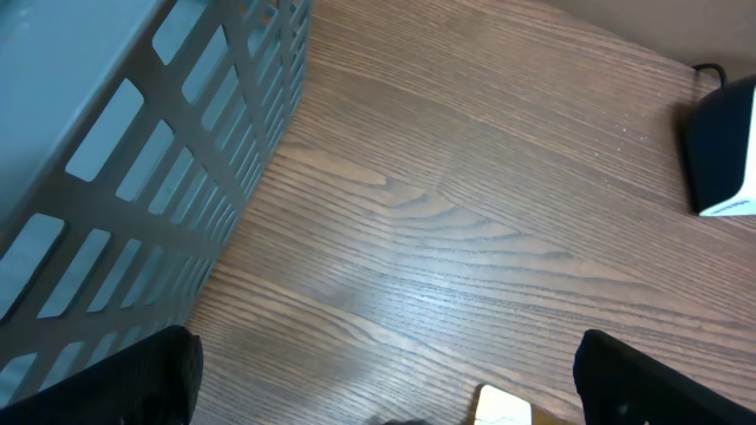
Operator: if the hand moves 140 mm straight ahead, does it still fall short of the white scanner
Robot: yes
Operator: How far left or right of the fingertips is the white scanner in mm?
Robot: right: 314 mm
